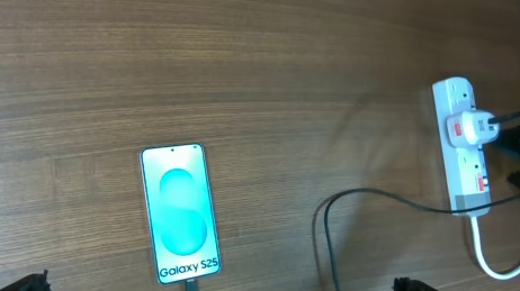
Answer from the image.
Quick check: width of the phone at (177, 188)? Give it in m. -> Looks like 0.070 m.
